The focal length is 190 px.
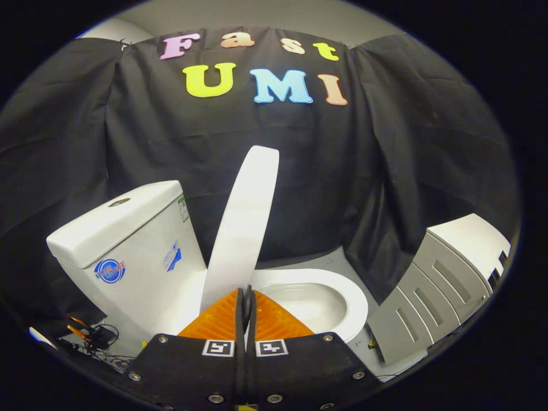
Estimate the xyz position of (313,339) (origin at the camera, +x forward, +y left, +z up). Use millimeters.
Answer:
(65, -22, -72)

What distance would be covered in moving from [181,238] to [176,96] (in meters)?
1.006

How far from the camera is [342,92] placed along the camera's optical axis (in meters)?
1.040

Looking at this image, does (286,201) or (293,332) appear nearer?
(293,332)

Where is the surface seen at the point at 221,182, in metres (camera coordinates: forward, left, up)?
(1.015, 0.294, 0.152)

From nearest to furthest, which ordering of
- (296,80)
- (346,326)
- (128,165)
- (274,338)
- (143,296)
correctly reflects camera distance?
1. (274,338)
2. (143,296)
3. (346,326)
4. (128,165)
5. (296,80)

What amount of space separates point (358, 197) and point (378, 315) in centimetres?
91.8

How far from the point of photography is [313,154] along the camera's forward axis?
3.655 ft

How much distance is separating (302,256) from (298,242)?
0.407 ft

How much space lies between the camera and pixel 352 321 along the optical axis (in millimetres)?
337

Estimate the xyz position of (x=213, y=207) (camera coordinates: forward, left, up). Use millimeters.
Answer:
(1037, 349, -12)

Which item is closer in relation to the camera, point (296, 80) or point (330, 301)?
point (330, 301)

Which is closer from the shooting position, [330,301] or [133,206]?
[133,206]

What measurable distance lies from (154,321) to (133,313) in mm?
62

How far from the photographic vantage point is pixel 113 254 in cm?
17.6

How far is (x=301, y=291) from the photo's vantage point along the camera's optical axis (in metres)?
0.481

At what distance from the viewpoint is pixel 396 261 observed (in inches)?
38.97

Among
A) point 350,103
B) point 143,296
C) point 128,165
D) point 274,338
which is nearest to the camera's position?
point 274,338

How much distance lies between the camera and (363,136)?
1.123 meters

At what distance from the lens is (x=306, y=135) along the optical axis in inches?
42.21

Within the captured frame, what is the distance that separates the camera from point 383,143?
959 millimetres

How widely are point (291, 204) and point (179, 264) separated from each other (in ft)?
2.795

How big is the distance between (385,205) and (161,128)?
145.5 centimetres
